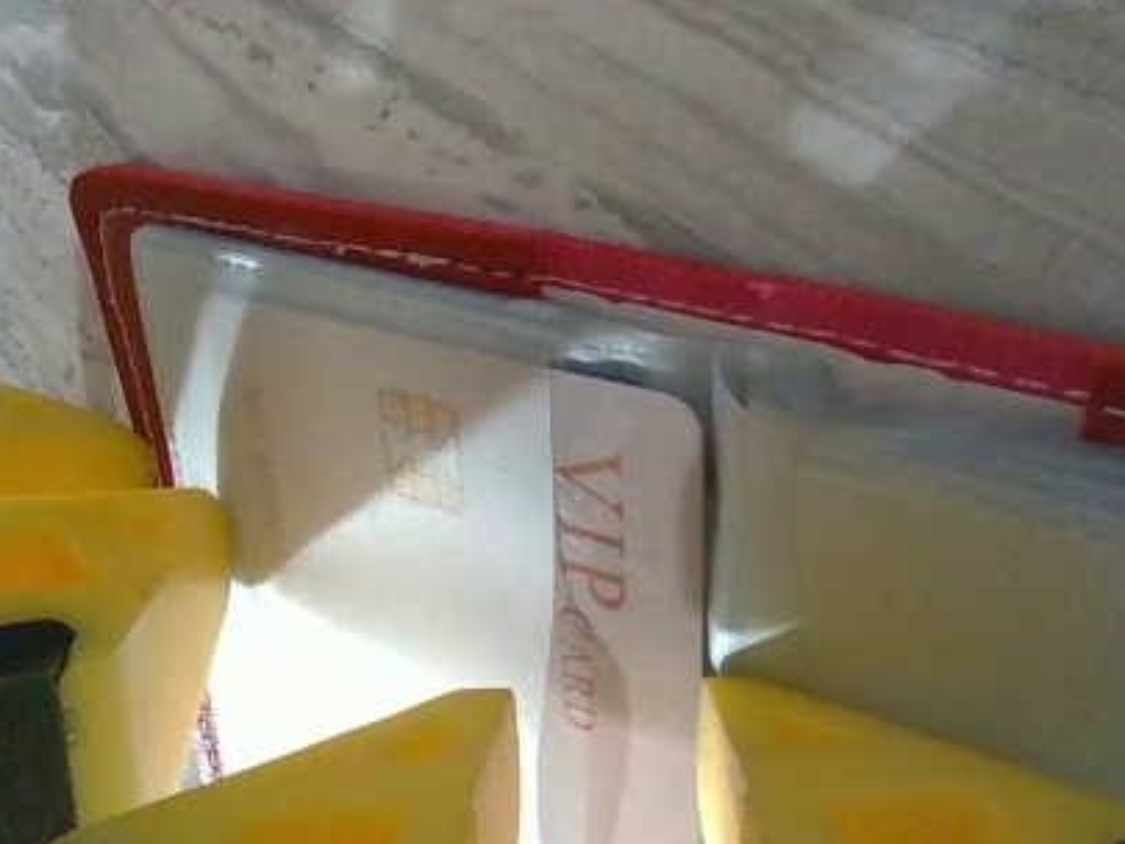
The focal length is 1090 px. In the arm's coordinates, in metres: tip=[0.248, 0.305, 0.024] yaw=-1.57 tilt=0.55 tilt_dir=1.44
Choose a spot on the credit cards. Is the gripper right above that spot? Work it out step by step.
Credit cards: pixel (604, 545)
Spot straight below the gripper: (637, 704)
Offset right in the image ≈ -0.003 m
Offset up in the image ≈ 0.016 m
Image right, in the arm's axes = (cos(yaw), sin(yaw)) = (cos(-1.57), sin(-1.57)) = (0.001, -1.000)
Image up, in the arm's axes = (-sin(yaw), cos(yaw)) = (1.000, 0.001)
Move = offset right * image right + offset up * image up = -0.003 * (0.001, -1.000) + 0.016 * (1.000, 0.001) = (0.016, 0.003) m
Target = tip + move = (0.248, 0.305) + (0.016, 0.003) = (0.264, 0.308) m
Distance to move = sqrt(0.016^2 + 0.003^2) = 0.016 m
Lined up (within 0.02 m)? 0.016 < 0.02, so yes
